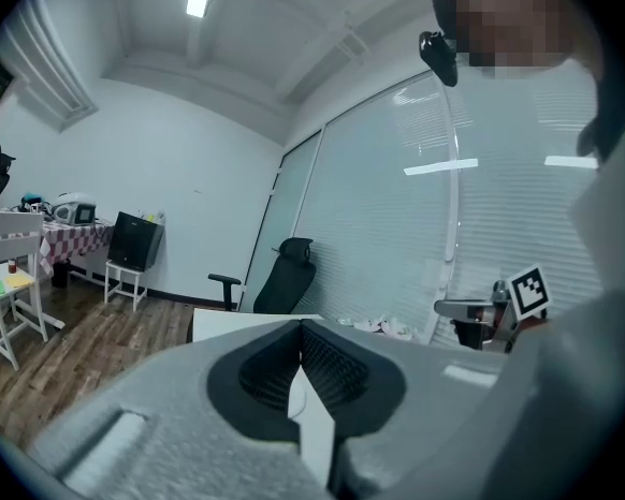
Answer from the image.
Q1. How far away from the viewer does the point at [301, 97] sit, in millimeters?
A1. 2111

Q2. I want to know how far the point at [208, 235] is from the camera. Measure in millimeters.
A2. 1791

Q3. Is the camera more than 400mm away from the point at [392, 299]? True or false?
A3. true

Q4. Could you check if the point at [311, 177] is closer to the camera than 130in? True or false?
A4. true

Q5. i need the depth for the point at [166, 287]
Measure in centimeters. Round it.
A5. 154

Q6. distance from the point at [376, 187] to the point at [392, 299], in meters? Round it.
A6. 0.59

